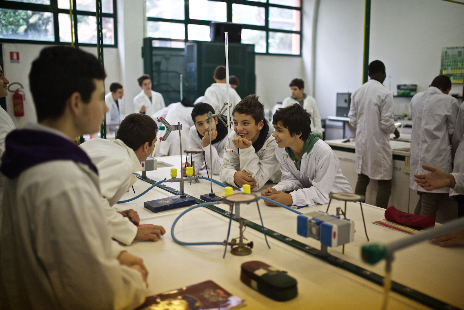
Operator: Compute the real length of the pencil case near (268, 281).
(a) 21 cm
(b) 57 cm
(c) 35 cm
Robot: (a) 21 cm
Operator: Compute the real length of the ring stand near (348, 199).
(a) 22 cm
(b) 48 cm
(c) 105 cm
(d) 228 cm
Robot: (a) 22 cm
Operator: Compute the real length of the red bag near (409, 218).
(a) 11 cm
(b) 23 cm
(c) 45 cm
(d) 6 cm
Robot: (b) 23 cm
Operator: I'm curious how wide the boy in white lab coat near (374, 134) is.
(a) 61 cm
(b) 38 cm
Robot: (b) 38 cm
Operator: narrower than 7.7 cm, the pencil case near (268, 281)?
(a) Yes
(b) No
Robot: (b) No
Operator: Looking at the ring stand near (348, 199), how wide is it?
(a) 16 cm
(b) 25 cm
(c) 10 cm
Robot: (a) 16 cm
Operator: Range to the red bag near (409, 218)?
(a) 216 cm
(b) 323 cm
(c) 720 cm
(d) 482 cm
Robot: (a) 216 cm
